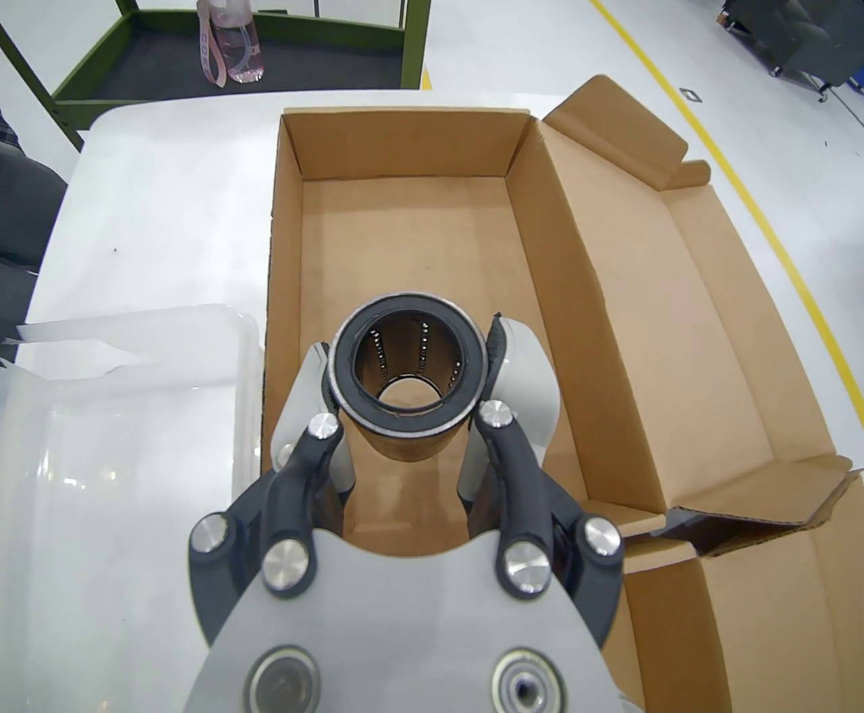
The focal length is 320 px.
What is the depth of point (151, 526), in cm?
20.1
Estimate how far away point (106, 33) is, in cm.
58.0
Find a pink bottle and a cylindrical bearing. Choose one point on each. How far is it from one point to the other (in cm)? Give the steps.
Pink bottle: pixel (230, 41), depth ≈ 57.9 cm
Cylindrical bearing: pixel (403, 416), depth ≈ 10.0 cm
Gap across the image ≈ 70.8 cm
Depth gap = 57.9 − 10.0 = 47.9 cm
Distance = √(gap across the image² + depth gap²) = √(70.8² + 47.9²) = 85.5 cm
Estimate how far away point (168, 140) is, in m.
0.317
